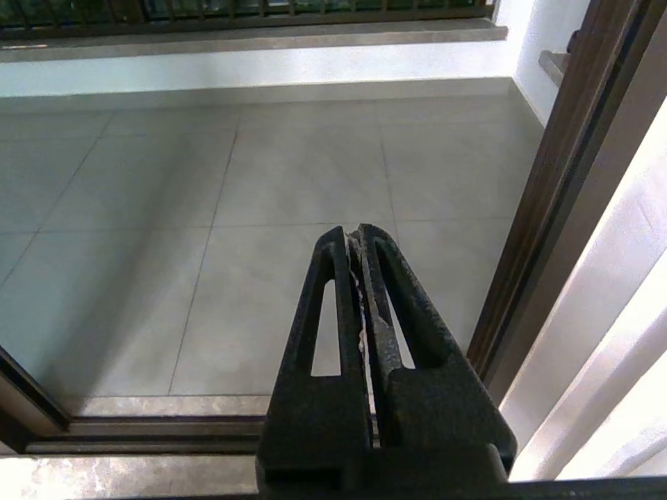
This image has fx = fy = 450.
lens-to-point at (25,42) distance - 6 feet.
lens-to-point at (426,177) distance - 5 feet.
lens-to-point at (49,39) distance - 6 feet.
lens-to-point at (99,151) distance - 6 feet.
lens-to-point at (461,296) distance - 4 feet.
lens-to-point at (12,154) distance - 6 feet.
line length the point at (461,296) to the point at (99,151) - 5 feet.
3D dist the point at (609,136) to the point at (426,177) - 4 feet.
